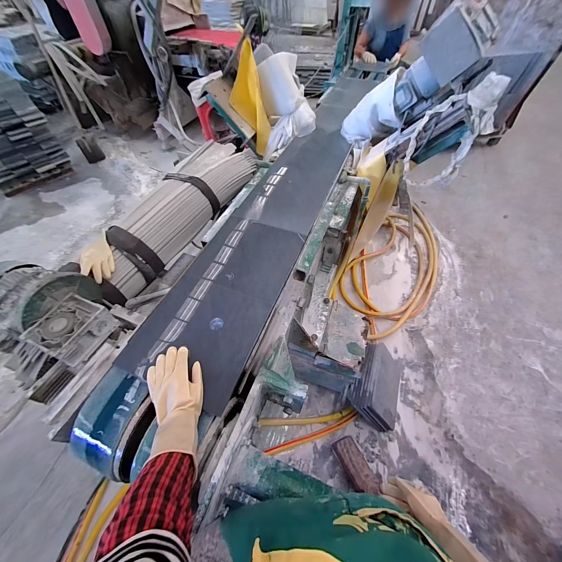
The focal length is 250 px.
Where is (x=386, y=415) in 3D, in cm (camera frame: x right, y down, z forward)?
(48.3, 61.4, 113.5)

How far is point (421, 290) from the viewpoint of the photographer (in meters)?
1.69

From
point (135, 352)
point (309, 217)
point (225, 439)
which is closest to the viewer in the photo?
point (225, 439)

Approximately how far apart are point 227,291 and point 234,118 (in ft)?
3.21

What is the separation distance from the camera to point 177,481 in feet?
1.14

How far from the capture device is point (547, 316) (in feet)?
5.44

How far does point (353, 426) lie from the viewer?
1.19 metres

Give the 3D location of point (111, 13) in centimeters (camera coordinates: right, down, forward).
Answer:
(-122.4, -193.2, 178.9)

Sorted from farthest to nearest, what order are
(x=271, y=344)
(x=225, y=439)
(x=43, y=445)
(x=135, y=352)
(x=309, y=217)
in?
(x=43, y=445) > (x=309, y=217) > (x=271, y=344) > (x=135, y=352) > (x=225, y=439)

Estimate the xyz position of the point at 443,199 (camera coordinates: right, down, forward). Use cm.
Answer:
(148.8, -74.8, 227.4)

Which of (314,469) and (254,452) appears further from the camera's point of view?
(314,469)

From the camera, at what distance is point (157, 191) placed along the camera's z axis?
1.07m

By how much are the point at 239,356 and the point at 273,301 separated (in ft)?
0.61

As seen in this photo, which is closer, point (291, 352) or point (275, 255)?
point (275, 255)

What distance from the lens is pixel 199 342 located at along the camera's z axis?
0.64 meters

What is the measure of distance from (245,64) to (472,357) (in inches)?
77.05

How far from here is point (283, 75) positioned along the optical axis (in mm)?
1223

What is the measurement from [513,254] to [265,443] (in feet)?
7.30

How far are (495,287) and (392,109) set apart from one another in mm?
1482

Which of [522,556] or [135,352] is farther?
[522,556]

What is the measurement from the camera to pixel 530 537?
98.5 centimetres

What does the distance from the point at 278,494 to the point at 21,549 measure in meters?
1.07

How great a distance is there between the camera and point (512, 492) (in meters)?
1.07
